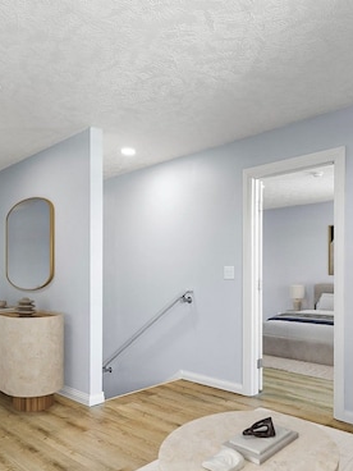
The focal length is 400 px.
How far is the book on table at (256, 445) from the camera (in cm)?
177.3
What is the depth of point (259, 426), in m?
1.863
